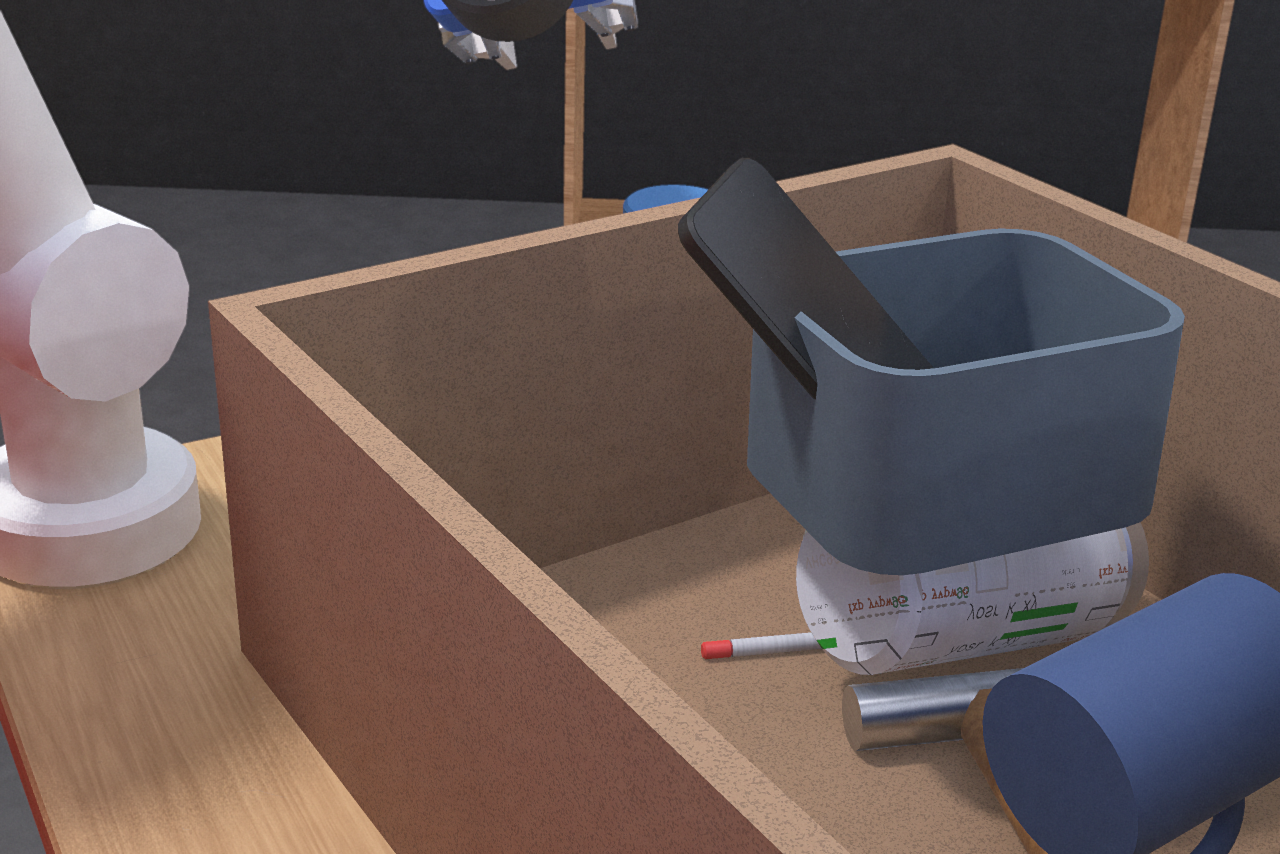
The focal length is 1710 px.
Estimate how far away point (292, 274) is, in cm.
329.6
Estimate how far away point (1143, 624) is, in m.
0.58
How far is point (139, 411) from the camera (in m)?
0.81
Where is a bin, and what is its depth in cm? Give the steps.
Position in the image: (976, 423)
Edge pixels: (748, 431), (1175, 368)
Apparent size = sqrt((1175 - 748)**2 + (431 - 368)**2) = 432 px
Physical size ~ 16.8 cm
Depth = focal length * physical size / apparent size = 1710 * 16.8 / 432 = 66.5 cm
